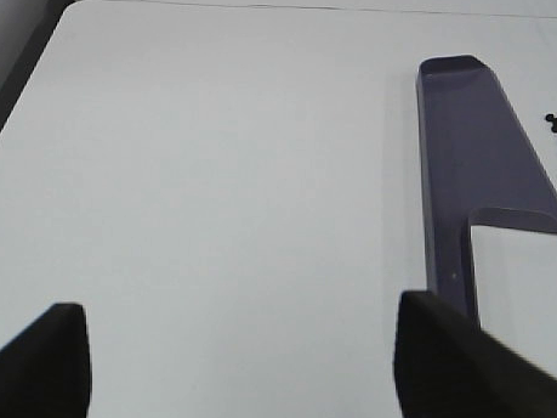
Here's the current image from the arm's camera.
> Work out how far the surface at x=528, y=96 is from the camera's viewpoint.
56.4 cm
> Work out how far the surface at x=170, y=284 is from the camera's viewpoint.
41.8 cm
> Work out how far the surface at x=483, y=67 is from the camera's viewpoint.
58.3 cm
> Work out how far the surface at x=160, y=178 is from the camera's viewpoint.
48.0 cm
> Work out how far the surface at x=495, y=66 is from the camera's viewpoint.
59.1 cm
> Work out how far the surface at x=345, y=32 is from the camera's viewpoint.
61.8 cm
